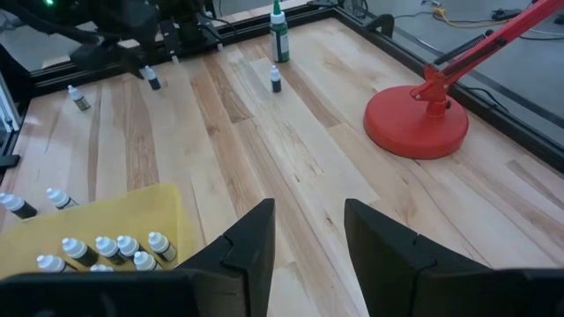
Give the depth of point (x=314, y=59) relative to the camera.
0.610 m
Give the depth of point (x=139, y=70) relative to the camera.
0.535 m
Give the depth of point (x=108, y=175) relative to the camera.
0.431 m
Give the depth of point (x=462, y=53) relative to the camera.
0.366 m
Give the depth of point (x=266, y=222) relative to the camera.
0.084 m
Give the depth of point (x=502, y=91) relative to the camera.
1.891 m
